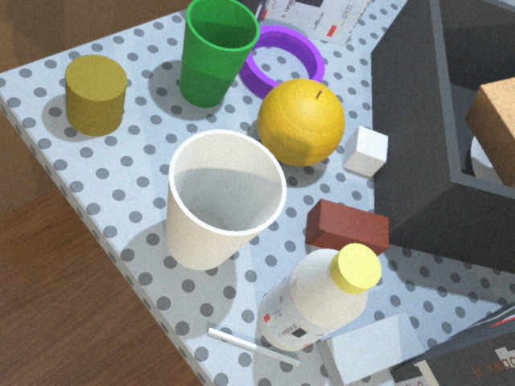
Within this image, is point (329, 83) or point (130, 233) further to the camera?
point (329, 83)

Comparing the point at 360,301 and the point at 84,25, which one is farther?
the point at 84,25

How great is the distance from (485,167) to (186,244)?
0.38 m

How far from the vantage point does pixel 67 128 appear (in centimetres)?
44.7

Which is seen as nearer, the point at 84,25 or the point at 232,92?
the point at 232,92

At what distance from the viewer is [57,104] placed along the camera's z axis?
45.5cm

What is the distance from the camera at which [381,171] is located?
0.52 meters

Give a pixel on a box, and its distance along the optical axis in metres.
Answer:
(345, 227), 0.446 metres

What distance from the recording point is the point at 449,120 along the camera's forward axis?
425 mm

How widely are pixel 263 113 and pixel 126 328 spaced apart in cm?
87.6

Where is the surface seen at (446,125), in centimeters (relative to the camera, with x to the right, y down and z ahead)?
(15.9, -5.7, 42.1)

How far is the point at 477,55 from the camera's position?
1.961ft

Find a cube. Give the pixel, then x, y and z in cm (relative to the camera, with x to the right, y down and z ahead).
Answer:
[365, 151], at (10.8, -4.1, 49.8)

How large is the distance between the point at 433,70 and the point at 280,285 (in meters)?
0.25

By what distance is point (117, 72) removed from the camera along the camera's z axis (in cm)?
42.7

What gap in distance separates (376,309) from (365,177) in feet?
0.46

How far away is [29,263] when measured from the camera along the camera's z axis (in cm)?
118.1

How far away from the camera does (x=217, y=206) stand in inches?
17.26

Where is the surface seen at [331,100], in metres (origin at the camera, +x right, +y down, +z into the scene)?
(0.067, -0.085, 0.457)
